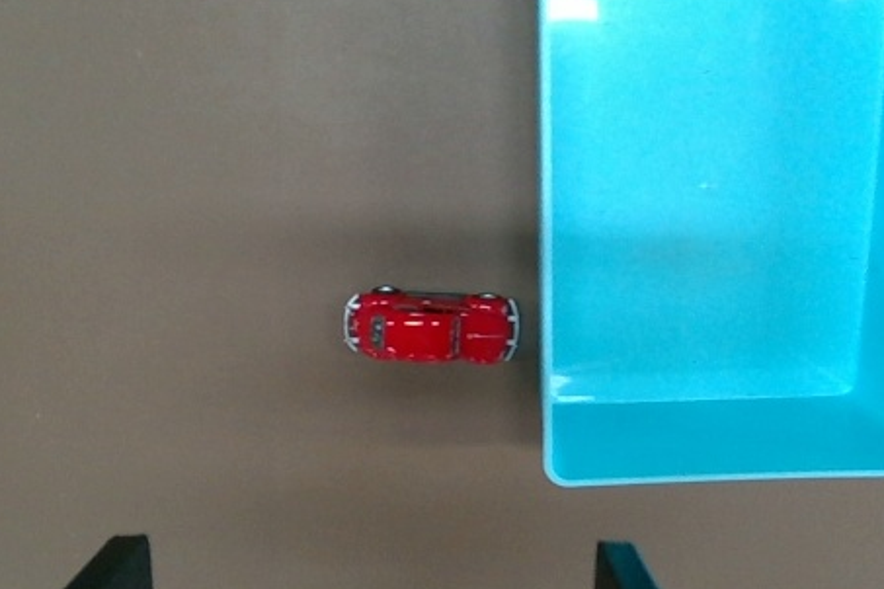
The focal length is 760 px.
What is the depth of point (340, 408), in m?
0.538
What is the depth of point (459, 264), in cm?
51.3
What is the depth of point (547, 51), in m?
0.390
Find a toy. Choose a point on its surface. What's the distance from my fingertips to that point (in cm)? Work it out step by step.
Where the fingertips would meet: pixel (380, 560), depth ≈ 16.4 cm
Toy: pixel (393, 322), depth ≈ 48.2 cm
Ahead = object depth - fingertip depth = 48.2 - 16.4 = 31.8 cm
Right of the fingertips ≈ -1.3 cm
Down from the fingertips ≈ -3.6 cm
Distance = √(ahead² + right² + down²) = √(31.8² + (-1.3)² + (-3.6)²) = 32.0 cm
